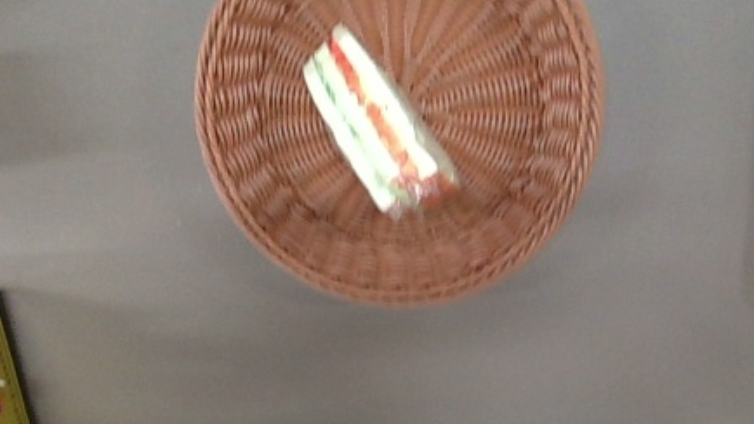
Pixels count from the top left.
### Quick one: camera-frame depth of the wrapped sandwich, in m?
0.441 metres.

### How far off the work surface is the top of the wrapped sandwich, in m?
0.128 metres.

